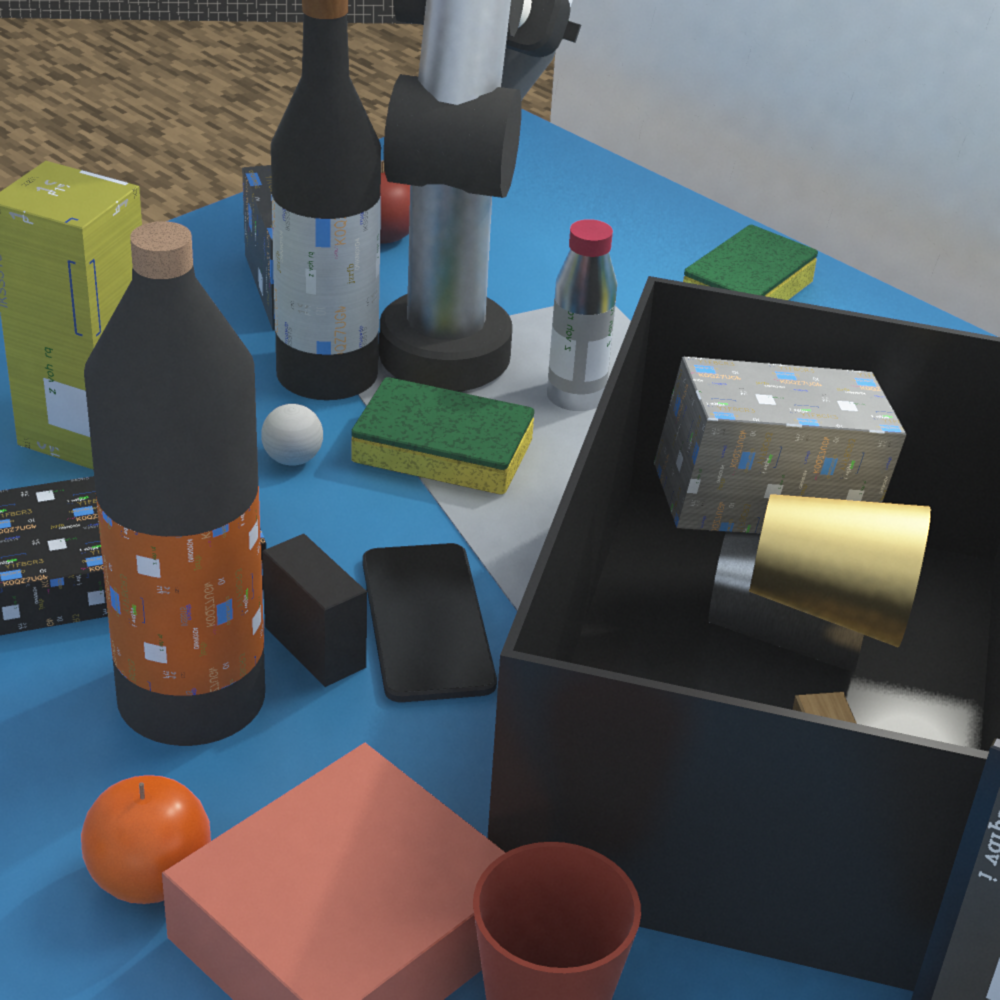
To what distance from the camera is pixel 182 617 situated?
1.018 metres

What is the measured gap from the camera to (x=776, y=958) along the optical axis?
0.973 metres

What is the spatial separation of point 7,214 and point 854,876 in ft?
2.185

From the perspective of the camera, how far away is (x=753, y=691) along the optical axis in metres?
1.132

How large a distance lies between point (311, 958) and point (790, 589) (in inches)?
13.45

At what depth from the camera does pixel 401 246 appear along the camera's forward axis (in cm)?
155.1

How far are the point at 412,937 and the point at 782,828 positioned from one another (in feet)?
0.622

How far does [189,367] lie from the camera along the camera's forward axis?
0.936m

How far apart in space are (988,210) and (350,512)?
64.6 centimetres

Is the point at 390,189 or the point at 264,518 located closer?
the point at 264,518

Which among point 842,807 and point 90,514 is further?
point 90,514

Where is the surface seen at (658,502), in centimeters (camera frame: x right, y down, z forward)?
(10.9, 0.2, 127.9)

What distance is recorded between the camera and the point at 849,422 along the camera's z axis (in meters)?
1.091

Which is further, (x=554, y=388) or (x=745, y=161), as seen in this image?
(x=745, y=161)

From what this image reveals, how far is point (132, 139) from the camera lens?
3.379m

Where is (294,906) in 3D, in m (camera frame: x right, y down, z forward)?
(-0.102, 0.202, 0.921)

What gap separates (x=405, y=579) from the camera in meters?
1.194
